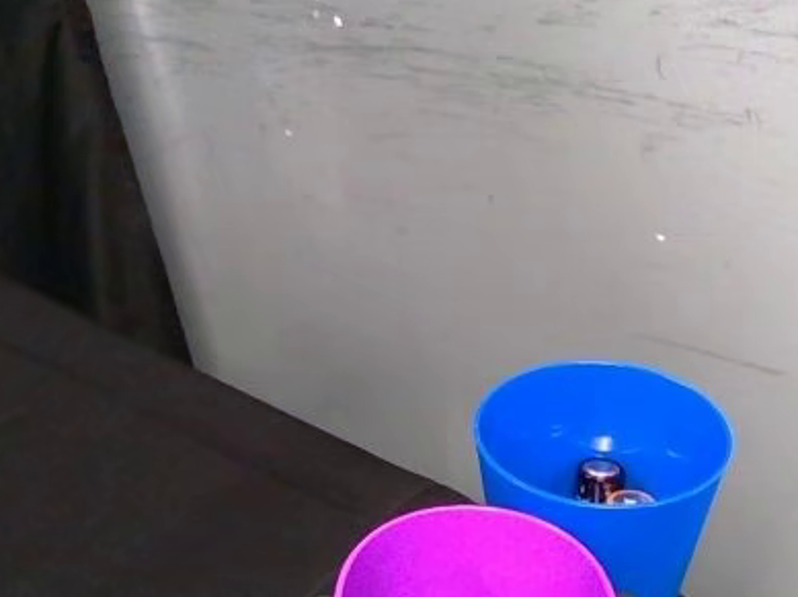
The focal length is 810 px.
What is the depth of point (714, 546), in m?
0.731
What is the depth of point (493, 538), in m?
0.138
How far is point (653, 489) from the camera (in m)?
0.235
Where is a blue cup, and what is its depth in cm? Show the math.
Location: (563, 415)
Edges: (509, 377), (700, 533)
Span in pixels = √((700 − 509)² + (533 − 377)²) = 247 px
Real span ≈ 6.4 cm
Distance = focal length × real span / span in pixels = 810 × 6.4 / 247 = 21.0 cm
